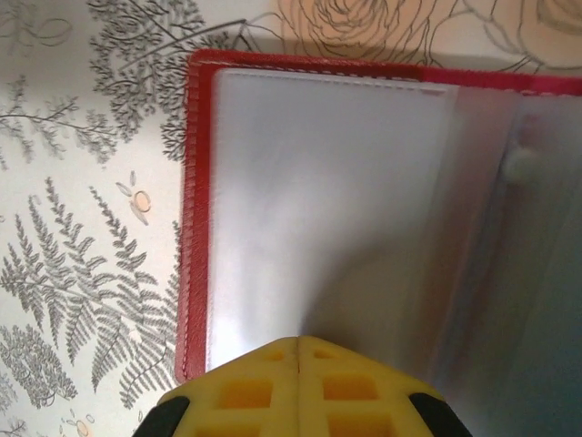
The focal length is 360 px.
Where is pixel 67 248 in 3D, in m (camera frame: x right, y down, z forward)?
(-0.097, 0.013, 0.152)

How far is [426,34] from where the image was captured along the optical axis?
71 millimetres

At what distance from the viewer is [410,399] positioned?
61 mm

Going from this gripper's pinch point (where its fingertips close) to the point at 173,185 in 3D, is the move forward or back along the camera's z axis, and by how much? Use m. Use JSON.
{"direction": "forward", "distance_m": 0.020}

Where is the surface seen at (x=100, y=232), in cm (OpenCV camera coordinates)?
(-7.5, 0.6, 13.8)

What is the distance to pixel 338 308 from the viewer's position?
0.09m

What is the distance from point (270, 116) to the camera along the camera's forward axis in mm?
89

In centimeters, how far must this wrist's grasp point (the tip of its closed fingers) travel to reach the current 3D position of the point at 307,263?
2.4

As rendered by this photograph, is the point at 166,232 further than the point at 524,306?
Yes

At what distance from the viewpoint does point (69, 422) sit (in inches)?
7.48

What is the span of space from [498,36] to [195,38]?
74mm

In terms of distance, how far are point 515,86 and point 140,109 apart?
10.2 cm

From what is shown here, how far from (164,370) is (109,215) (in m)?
0.06

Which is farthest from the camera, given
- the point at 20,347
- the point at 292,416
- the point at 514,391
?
the point at 20,347

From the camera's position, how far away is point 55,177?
5.66 inches

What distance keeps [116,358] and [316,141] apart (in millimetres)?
133

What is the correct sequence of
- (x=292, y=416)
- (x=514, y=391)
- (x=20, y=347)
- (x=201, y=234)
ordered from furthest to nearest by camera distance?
(x=20, y=347) → (x=201, y=234) → (x=514, y=391) → (x=292, y=416)

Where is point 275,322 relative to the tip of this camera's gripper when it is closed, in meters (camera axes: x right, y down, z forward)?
(-0.007, -0.005, 0.012)

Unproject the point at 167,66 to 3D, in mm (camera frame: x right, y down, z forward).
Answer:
(-37, -44, 104)

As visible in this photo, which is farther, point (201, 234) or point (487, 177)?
point (201, 234)

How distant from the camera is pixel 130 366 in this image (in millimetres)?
149

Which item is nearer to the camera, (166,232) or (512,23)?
(512,23)

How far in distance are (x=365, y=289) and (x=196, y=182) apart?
0.06 m

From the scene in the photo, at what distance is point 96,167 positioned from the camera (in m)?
0.13

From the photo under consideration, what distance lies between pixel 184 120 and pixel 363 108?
2.17 inches

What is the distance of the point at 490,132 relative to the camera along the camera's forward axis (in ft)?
0.23

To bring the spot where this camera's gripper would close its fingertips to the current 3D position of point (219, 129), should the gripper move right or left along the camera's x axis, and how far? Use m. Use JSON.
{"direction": "left", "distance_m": 0.022}
